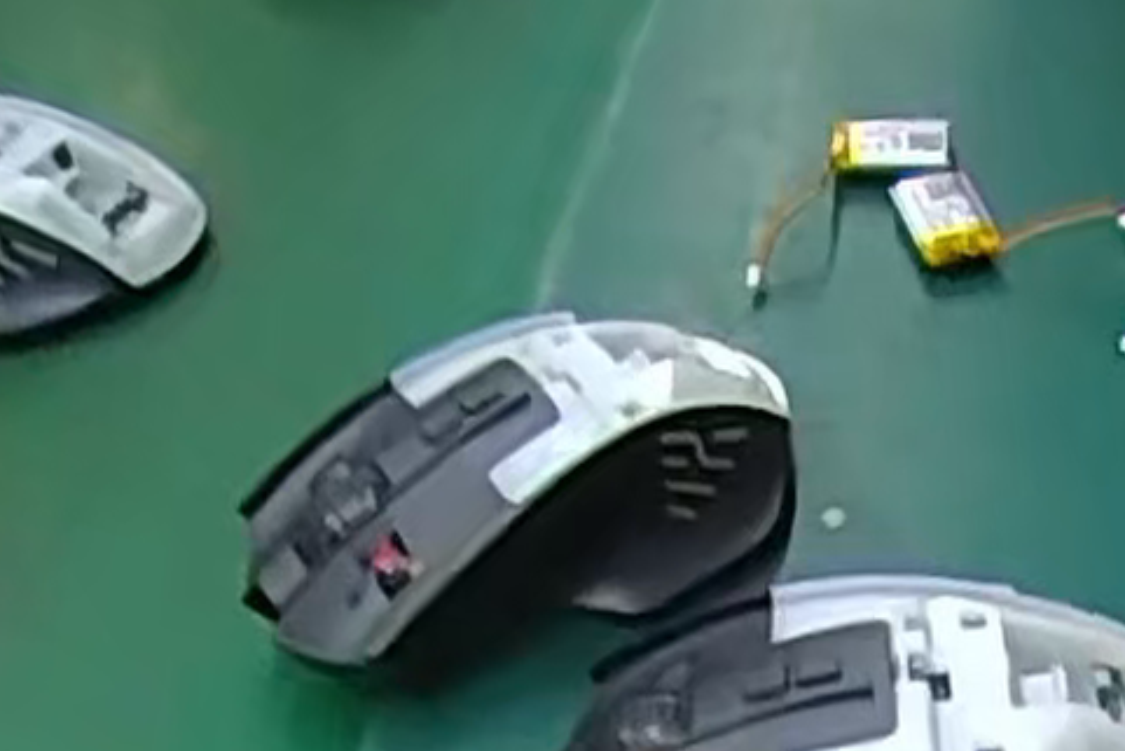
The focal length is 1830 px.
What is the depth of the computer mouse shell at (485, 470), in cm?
37.6
